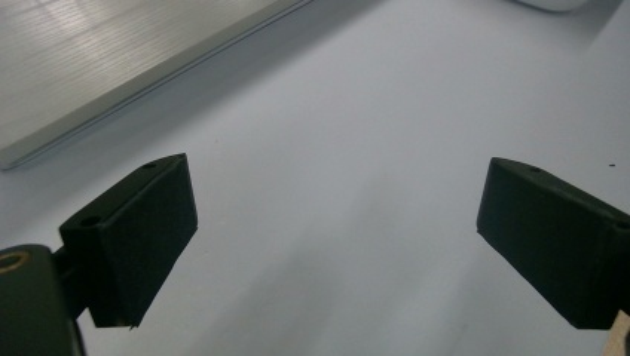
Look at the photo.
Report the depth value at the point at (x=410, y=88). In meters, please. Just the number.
0.211
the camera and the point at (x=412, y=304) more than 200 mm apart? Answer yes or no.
No
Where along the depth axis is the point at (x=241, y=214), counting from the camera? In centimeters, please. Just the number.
15.9
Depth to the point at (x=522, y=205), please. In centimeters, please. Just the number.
8.2
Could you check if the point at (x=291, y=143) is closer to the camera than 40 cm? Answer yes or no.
Yes
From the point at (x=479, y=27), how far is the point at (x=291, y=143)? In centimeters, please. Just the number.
18.4
